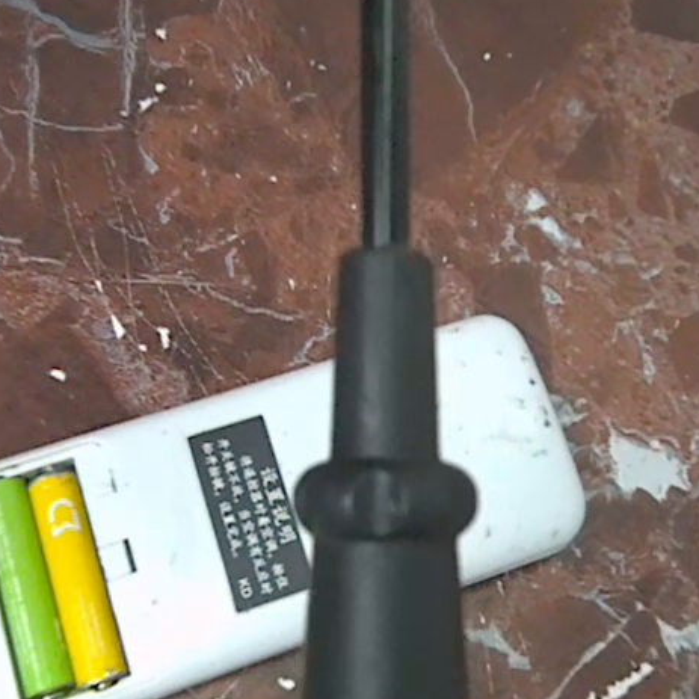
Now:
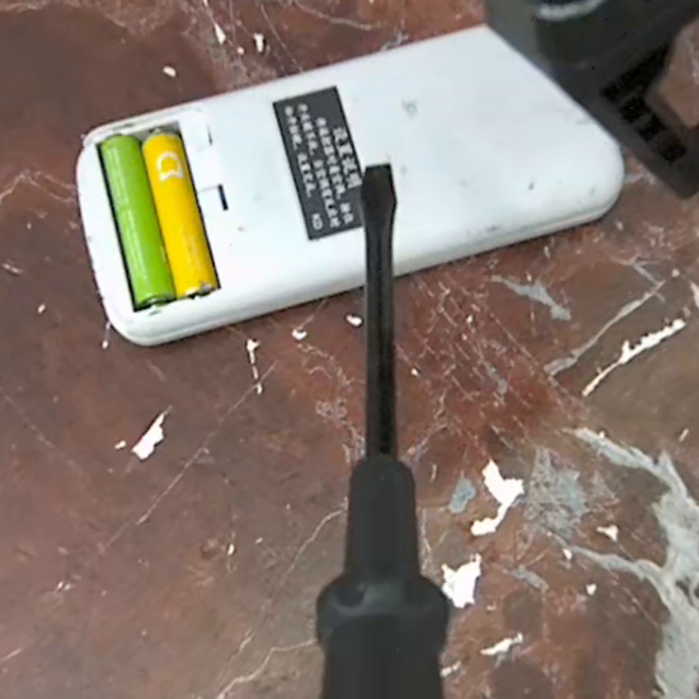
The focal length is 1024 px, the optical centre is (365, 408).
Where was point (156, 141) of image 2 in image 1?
[46, 484]
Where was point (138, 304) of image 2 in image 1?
[28, 698]
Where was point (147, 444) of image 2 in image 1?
out of view
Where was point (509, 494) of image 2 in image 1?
out of view
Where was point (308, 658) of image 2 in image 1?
out of view
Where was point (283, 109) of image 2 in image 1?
[199, 445]
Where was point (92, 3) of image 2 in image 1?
out of view
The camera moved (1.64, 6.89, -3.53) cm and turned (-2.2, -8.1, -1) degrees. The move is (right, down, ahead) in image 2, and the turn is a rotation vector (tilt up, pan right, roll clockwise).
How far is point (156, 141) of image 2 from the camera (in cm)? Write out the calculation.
Match in image 1: (46, 484)
Lens distortion: small, but non-square pixels can throw off triangulation
Estimated depth ≈ 25.7 cm
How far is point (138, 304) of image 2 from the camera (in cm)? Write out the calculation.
Match in image 1: (28, 698)
Lens distortion: small, but non-square pixels can throw off triangulation
Estimated depth ≈ 24.8 cm
